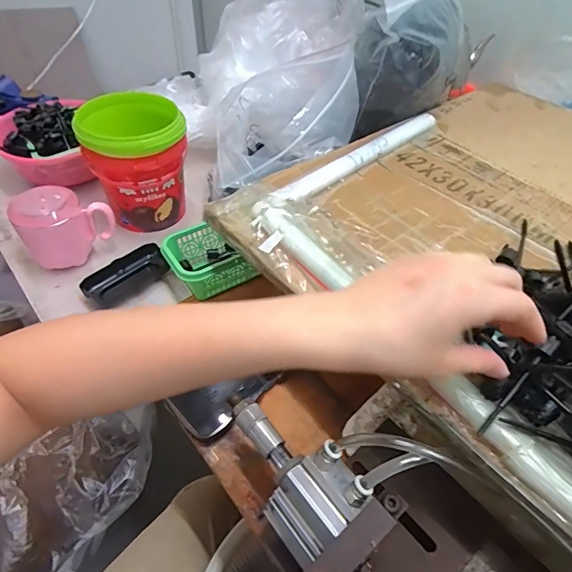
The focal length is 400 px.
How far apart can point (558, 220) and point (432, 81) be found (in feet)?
0.853

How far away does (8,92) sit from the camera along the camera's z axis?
0.729 metres

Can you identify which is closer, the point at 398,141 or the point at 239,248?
the point at 239,248

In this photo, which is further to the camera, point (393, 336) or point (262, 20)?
point (262, 20)

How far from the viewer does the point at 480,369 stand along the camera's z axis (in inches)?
9.54

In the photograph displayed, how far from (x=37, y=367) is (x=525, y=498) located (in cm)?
29.8

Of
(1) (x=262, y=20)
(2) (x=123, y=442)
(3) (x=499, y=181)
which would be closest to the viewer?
(3) (x=499, y=181)

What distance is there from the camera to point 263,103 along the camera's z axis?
644mm

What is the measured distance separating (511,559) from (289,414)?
21.2 centimetres

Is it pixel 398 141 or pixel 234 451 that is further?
pixel 398 141

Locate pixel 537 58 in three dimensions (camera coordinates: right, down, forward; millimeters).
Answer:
(454, -411, 723)

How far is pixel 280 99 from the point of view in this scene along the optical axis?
646 millimetres

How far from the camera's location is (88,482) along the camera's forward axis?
630 millimetres

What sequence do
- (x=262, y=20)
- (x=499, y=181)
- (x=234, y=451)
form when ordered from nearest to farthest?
(x=234, y=451)
(x=499, y=181)
(x=262, y=20)

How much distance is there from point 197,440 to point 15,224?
0.331 metres

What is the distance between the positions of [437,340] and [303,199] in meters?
0.249

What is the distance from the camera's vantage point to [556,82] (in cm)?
70.4

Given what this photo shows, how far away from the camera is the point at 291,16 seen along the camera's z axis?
0.622m

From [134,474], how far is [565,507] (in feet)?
1.997

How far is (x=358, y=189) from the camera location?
1.477 feet

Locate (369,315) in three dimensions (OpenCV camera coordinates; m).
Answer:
(0.046, 0.016, 0.220)

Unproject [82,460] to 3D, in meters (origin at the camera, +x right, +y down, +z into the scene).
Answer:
(-0.326, 0.280, 0.642)

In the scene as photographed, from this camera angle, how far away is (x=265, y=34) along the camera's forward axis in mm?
609
